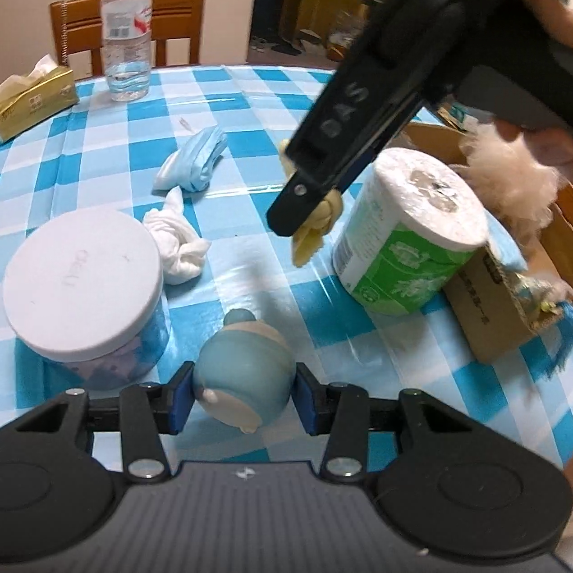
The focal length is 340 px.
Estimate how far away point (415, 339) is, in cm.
25.4
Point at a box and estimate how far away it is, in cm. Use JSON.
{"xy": [490, 315], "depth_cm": 22.2}
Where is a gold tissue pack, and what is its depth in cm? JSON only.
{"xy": [22, 102], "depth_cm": 32.6}
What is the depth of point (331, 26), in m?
2.79
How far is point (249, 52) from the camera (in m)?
2.59
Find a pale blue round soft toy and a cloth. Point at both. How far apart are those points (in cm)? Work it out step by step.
Pale blue round soft toy: pixel (245, 370), depth ≈ 12.2 cm
Cloth: pixel (182, 250), depth ≈ 24.5 cm
Difference in the image plane ≈ 7.5 cm
Depth difference = 24.5 - 12.2 = 12.3 cm
Total distance = sqrt(difference in the image plane^2 + depth difference^2) = sqrt(7.5^2 + 12.3^2) = 14.4 cm
